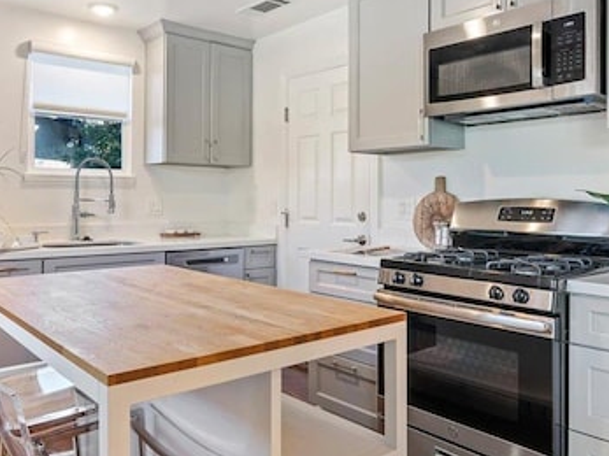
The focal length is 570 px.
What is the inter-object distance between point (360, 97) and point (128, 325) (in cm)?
225

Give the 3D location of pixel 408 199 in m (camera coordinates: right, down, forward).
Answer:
(0.60, -0.17, 3.47)

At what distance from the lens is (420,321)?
2.50 meters

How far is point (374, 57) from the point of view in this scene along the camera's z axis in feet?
10.3

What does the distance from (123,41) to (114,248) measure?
1.73 meters

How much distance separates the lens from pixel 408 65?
9.79ft

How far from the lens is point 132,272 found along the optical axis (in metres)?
2.19

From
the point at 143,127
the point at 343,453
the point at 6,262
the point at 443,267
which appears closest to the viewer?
the point at 343,453

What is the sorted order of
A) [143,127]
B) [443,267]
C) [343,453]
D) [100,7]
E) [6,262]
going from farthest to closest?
[143,127], [100,7], [6,262], [443,267], [343,453]

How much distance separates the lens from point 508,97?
257 centimetres

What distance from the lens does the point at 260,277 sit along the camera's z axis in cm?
425

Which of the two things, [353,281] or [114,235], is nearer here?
[353,281]

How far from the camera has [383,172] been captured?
3593mm

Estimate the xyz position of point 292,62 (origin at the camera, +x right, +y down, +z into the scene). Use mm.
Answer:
(-100, -1235, 4237)

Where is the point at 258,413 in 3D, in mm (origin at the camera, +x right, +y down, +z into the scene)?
(-107, 420, 1304)

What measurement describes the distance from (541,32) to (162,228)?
2972 mm

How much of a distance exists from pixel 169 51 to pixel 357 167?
1626 millimetres

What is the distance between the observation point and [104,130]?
4.15 metres

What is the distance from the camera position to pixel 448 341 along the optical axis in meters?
2.40

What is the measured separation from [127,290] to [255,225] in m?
2.81

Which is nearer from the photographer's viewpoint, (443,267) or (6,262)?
(443,267)

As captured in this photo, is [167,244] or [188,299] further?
[167,244]

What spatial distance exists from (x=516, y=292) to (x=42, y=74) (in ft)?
10.8
